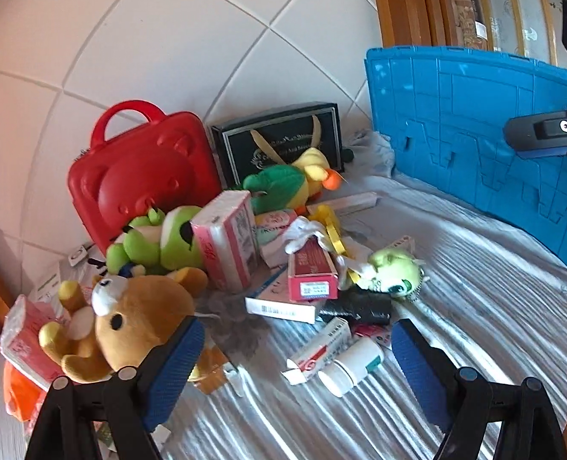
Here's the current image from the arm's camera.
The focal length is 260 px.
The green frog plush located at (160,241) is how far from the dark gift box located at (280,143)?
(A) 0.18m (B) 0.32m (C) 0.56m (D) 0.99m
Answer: (B) 0.32m
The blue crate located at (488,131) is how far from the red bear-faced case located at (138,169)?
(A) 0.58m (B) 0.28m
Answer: (A) 0.58m
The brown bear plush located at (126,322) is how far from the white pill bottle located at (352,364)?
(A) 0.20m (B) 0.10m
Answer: (A) 0.20m
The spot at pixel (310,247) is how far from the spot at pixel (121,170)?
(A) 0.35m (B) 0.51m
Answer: (A) 0.35m
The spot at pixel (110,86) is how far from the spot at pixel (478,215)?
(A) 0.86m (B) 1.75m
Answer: (A) 0.86m
